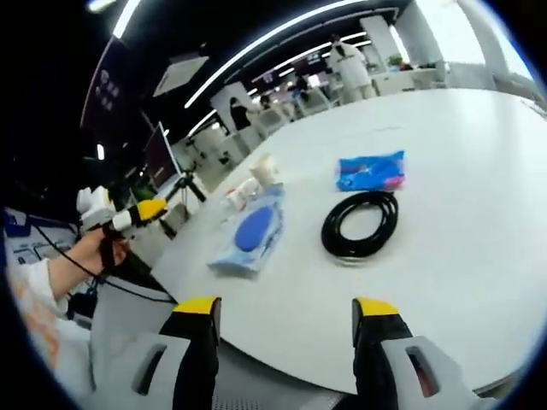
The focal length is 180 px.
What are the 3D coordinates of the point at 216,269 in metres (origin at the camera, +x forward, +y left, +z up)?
(0.317, 0.126, -0.109)

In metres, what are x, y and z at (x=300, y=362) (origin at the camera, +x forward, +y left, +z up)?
(0.133, -0.018, -0.149)

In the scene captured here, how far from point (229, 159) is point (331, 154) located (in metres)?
4.264

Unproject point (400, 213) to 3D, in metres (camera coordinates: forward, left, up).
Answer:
(0.207, -0.159, -0.002)

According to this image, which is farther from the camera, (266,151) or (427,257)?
(266,151)

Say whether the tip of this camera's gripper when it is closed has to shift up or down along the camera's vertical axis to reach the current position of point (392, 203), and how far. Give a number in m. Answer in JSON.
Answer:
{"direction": "up", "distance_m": 0.067}

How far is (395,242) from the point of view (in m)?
0.183

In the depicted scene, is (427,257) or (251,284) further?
(251,284)

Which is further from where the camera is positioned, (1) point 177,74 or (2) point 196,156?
(2) point 196,156

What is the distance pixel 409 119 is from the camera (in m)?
0.396

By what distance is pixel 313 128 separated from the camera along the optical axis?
754 millimetres

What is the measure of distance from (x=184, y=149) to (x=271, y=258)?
17.236 feet

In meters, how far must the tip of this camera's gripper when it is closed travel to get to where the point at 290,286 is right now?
0.095

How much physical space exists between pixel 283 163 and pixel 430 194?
1.466ft

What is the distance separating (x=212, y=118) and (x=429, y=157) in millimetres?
5283

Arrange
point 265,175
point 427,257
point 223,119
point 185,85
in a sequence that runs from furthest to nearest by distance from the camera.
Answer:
point 223,119 → point 185,85 → point 265,175 → point 427,257

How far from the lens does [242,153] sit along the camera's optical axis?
405.8cm

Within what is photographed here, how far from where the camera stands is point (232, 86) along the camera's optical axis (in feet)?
12.969

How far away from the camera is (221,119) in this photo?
4.382 metres

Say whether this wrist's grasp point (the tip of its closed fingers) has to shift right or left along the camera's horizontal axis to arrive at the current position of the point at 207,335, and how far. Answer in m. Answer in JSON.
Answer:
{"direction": "left", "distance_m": 0.045}

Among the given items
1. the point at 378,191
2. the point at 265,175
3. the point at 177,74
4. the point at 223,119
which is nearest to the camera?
the point at 378,191

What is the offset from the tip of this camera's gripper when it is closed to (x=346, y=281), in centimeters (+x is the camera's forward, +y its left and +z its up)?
(5.5, -6.0, -2.2)

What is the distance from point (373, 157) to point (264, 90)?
3.737 metres

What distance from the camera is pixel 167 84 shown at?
6.697ft

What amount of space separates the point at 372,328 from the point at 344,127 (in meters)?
0.646

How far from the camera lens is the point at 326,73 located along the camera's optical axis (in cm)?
247.5

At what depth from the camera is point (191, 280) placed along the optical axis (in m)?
0.329
